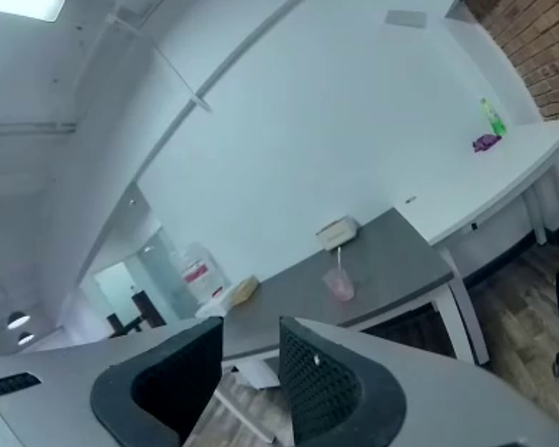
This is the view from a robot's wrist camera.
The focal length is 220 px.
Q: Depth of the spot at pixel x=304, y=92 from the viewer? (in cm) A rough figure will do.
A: 104 centimetres.
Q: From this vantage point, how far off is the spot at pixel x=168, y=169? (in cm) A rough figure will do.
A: 141 centimetres.
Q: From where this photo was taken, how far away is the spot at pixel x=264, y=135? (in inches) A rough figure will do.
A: 46 inches.
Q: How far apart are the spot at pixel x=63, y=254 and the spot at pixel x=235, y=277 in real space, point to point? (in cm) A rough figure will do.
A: 324 centimetres.
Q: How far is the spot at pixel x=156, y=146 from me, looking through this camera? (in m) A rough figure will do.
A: 1.36 metres.
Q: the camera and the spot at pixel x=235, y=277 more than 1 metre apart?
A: Yes.
